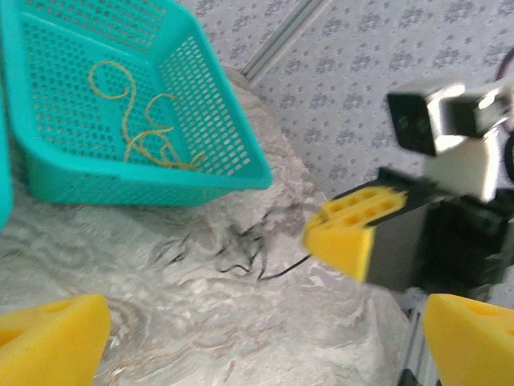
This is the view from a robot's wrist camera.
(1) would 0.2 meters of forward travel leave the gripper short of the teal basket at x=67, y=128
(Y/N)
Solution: Y
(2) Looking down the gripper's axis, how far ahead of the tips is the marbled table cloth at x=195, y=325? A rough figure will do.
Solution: 17 centimeters
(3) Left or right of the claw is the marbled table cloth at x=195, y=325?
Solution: Left
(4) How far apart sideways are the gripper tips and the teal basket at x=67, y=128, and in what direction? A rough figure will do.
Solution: Left by 22 centimeters
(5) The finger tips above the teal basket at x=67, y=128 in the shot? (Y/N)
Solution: N
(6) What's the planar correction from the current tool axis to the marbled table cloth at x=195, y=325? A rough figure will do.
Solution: Left by 7 centimeters, then down by 19 centimeters
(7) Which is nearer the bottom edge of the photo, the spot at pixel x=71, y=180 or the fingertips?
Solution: The fingertips
